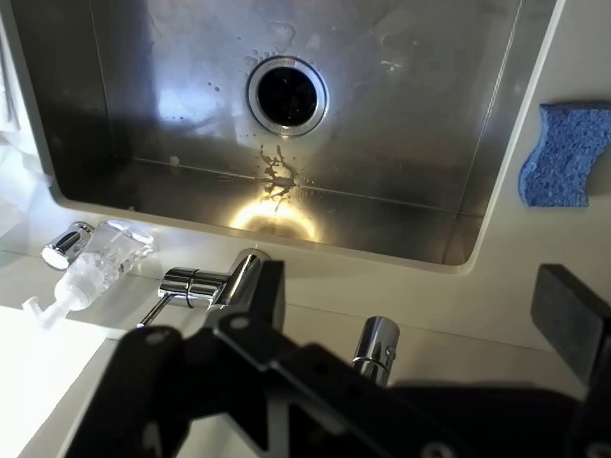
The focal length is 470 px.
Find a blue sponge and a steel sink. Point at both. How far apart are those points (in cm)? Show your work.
Blue sponge: at (569, 156), depth: about 46.2 cm
Steel sink: at (381, 133), depth: about 68.1 cm
Difference in the image plane: about 17.1 cm
Depth difference = 68.1 - 46.2 = 21.9 cm
Total distance = sqrt(difference in the image plane^2 + depth difference^2) = sqrt(17.1^2 + 21.9^2) = 27.8 cm
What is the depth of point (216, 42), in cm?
64.9
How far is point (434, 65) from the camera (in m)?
0.616
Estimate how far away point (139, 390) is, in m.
0.091
